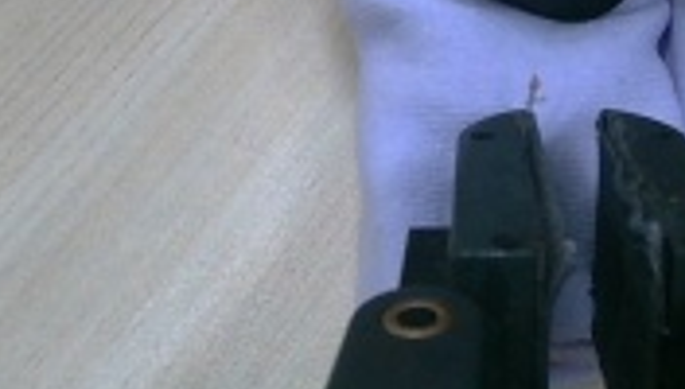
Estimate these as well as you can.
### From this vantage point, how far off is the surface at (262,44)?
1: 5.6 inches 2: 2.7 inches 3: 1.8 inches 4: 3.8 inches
1

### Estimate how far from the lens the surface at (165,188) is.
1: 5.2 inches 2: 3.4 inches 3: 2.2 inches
1

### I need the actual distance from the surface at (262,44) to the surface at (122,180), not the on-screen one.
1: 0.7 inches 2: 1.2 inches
2

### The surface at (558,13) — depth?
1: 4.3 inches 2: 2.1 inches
1

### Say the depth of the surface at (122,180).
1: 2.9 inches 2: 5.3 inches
2

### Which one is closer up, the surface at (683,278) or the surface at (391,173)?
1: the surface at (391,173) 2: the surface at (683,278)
2

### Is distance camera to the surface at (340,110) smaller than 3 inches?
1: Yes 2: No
2

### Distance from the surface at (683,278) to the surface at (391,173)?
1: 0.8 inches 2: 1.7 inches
2

